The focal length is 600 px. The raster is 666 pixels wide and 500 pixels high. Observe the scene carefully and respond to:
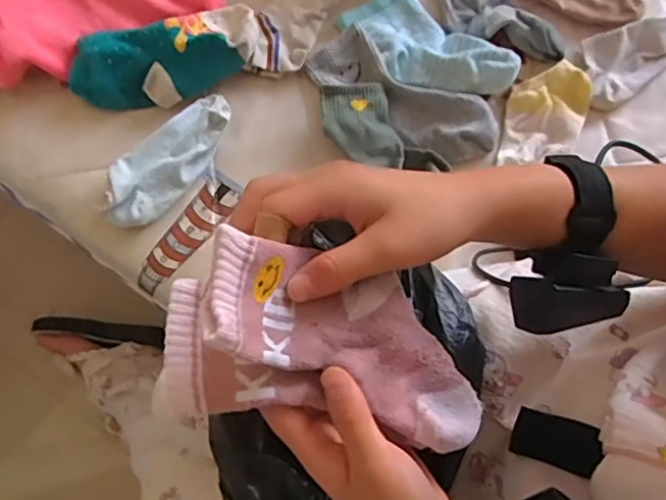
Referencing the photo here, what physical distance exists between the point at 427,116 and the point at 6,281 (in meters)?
1.265

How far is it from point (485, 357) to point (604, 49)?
1.311 ft

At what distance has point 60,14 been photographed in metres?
0.651

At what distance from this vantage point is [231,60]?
0.635 metres

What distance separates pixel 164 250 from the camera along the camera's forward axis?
0.614m

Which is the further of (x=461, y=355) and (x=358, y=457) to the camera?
(x=461, y=355)

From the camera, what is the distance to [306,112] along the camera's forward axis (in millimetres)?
650

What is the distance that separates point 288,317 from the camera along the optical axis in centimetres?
30.0

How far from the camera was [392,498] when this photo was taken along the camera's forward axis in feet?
0.943

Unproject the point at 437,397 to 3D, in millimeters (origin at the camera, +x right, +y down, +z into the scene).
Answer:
(58, 82, 334)

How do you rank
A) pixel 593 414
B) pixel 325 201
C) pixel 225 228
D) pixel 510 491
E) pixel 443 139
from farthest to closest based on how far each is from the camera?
pixel 443 139 → pixel 510 491 → pixel 593 414 → pixel 325 201 → pixel 225 228

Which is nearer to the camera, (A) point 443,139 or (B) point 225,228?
(B) point 225,228

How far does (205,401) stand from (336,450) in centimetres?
7.0

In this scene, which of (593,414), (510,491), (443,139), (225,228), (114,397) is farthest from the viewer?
(114,397)

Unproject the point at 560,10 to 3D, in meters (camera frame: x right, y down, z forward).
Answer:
(0.252, -0.264, 0.664)

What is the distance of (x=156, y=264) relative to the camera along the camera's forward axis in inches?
24.06

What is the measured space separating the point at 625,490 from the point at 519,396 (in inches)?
5.90

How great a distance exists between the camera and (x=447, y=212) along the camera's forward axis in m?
0.304

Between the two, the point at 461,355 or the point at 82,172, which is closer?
the point at 461,355

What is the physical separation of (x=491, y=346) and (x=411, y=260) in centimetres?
18.4

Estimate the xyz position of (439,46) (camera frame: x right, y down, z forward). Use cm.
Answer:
(11.4, -21.9, 64.7)

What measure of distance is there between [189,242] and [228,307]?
1.195ft

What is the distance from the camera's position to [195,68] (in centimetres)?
63.5
